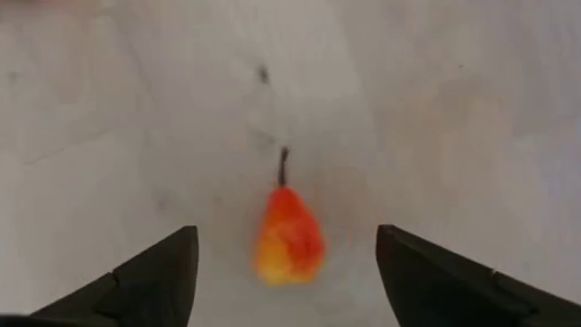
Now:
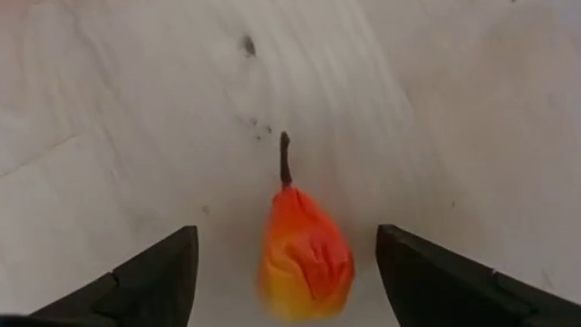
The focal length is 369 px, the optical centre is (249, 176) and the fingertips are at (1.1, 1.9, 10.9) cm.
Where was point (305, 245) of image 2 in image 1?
[292, 230]
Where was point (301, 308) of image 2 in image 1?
[284, 276]
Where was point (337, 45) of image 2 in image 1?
[331, 83]
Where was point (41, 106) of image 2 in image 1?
[90, 101]
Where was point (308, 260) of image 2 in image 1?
[294, 241]
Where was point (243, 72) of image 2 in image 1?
[257, 95]
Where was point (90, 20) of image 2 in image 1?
[138, 36]
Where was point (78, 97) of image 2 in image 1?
[121, 98]
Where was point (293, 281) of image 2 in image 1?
[280, 257]
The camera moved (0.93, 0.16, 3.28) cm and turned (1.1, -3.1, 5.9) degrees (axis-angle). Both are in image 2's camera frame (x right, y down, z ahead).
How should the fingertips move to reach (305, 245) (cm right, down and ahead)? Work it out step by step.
Match in image 1: (292, 230)
Lens distortion: small
Corrected for the turn = (292, 230) rotated by (-1.1, 3.1, -5.9) degrees = (318, 232)
Shift in x = 318 - 305 = 13 px
Pixels from centre = 318 - 249 = 69 px
Depth = (focal length * move right - pixels from centre * move ahead) / shift = (369 * 0.93 - 69 * 3.28) / 13 = (343.17 - 226.32) / 13 = 116.85 / 13 = 9.0 cm
Right of the camera = (x - centre x) * depth / focal length = (305 - 249) * 9.0 / 369 = 1.4 cm
Down from the camera = (y - centre y) * depth / focal length = (245 - 176) * 9.0 / 369 = 1.7 cm
From the fingertips = (right, down, depth) - fingertips = (1.4, 1.7, 9.0) - (1.1, 1.9, 10.9) = (0.3, -0.2, -1.9) cm
Would the fingertips close on that exact spot? yes
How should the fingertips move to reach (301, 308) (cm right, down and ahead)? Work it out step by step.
Match in image 1: (284, 276)
Lens distortion: small
Corrected for the turn = (284, 276) rotated by (-1.1, 3.1, -5.9) degrees = (315, 279)
Shift in y = 279 - 308 = -29 px
Pixels from centre = 279 - 176 = 103 px
Depth = (focal length * move down - pixels from centre * move ahead) / shift = (369 * 0.16 - 103 * 3.28) / (-29) = (59.04 - 337.84) / (-29) = -278.8 / (-29) = 9.6 cm
Right of the camera = (x - centre x) * depth / focal length = (301 - 249) * 9.6 / 369 = 1.4 cm
Down from the camera = (y - centre y) * depth / focal length = (308 - 176) * 9.6 / 369 = 3.4 cm
From the fingertips = (right, down, depth) - fingertips = (1.4, 3.4, 9.6) - (1.1, 1.9, 10.9) = (0.3, 1.5, -1.3) cm
Would the fingertips close on that exact spot? maybe
